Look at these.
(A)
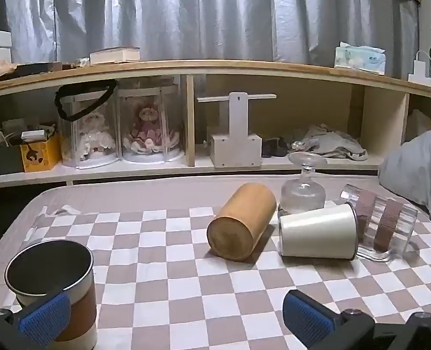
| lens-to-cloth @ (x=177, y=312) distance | 34.2 centimeters |
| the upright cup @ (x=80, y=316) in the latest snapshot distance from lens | 25.0 centimeters |
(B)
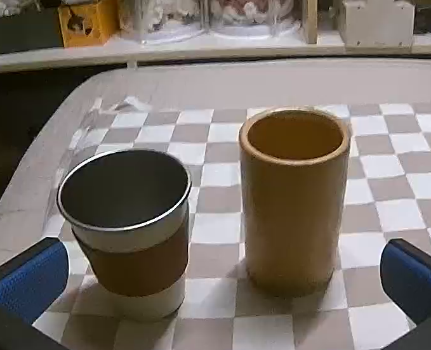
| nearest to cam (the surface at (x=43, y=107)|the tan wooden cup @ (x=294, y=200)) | The tan wooden cup @ (x=294, y=200) |
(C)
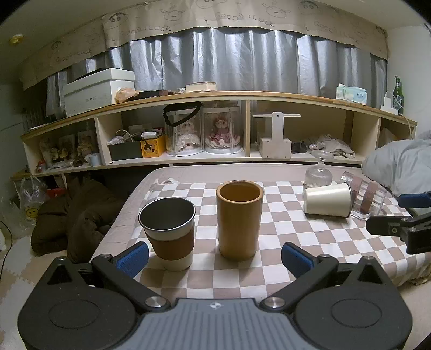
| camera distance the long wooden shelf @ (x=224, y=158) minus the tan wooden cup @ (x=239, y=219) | 57.7 centimeters |
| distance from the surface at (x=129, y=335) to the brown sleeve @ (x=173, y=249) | 24.3 centimeters |
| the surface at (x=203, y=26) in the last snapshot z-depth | 78.5 centimeters |
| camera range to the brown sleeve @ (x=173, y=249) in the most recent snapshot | 28.1 centimeters |
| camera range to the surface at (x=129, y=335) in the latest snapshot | 4.3 centimeters |
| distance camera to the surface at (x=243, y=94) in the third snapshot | 72.5 centimeters |
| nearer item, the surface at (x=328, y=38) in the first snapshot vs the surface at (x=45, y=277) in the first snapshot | The surface at (x=45, y=277) in the first snapshot |
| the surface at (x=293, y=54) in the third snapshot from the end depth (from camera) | 112.0 centimeters |
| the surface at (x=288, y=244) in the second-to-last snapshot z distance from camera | 31.0 centimeters |
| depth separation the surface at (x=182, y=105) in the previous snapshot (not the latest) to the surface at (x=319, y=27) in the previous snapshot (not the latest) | 21.1 centimeters |
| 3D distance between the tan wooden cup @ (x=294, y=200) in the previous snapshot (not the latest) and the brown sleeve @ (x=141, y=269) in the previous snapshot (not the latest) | 10.4 centimeters |
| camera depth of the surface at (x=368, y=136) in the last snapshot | 82.0 centimeters |
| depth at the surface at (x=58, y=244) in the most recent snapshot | 70.8 centimeters |
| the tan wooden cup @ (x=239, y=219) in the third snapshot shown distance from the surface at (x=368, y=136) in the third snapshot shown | 102.5 centimeters |
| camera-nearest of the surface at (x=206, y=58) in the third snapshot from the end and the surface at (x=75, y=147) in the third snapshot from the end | The surface at (x=75, y=147) in the third snapshot from the end |
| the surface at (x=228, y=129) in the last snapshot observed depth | 87.9 centimeters |
